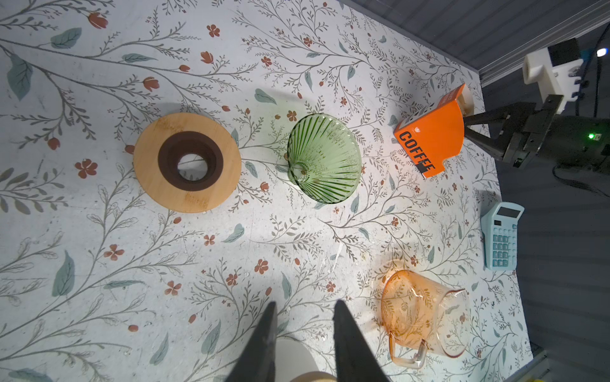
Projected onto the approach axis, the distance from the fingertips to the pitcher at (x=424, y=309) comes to 13.7 centimetres.
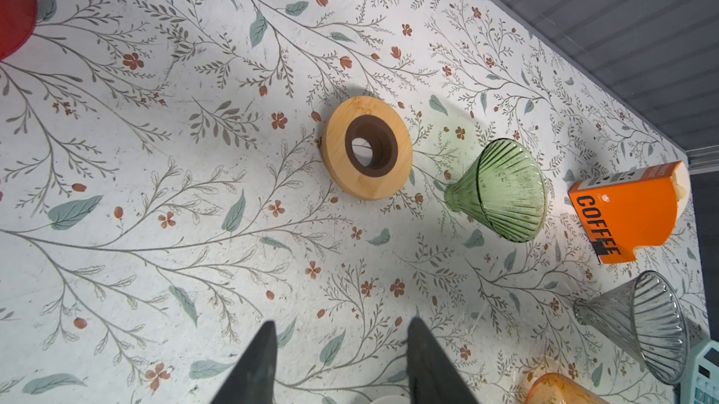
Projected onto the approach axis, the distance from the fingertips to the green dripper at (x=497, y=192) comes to 22.7 centimetres.
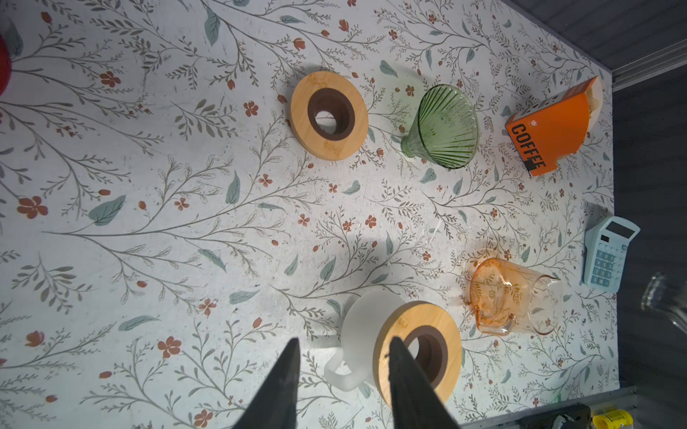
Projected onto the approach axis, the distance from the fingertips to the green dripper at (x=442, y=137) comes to 28.2 centimetres.
